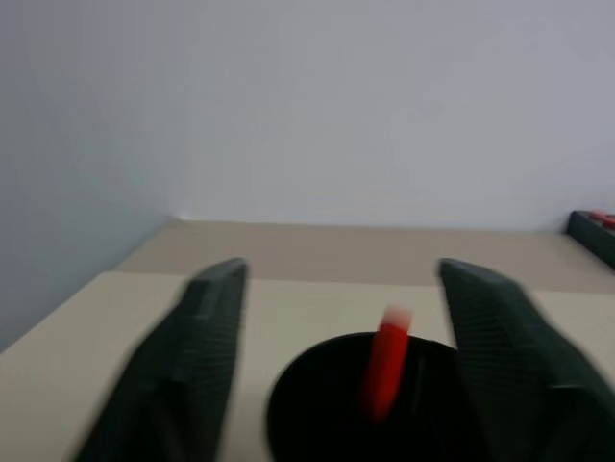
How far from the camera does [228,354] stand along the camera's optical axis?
0.262 ft

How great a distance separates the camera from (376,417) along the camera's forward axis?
167 millimetres

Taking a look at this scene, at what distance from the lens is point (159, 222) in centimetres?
61.6

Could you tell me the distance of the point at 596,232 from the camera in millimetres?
524

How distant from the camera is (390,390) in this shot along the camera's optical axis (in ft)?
0.533

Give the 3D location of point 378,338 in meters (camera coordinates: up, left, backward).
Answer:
(-0.045, -0.029, -0.164)

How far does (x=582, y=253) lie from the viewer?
20.52 inches

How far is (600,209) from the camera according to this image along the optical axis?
59.9 cm

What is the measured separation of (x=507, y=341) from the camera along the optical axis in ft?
0.223

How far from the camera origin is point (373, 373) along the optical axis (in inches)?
6.52
